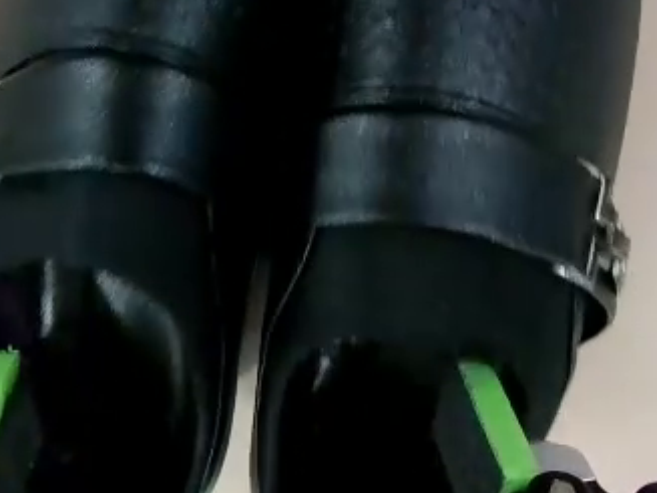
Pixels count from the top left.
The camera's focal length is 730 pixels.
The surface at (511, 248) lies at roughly 0.128 m from the camera.
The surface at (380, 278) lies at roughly 0.125 m from the camera.
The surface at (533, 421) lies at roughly 0.135 m from the camera.
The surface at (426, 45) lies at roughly 0.128 m from the camera.
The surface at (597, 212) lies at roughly 0.137 m from the camera.
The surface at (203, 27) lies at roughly 0.133 m from the camera.
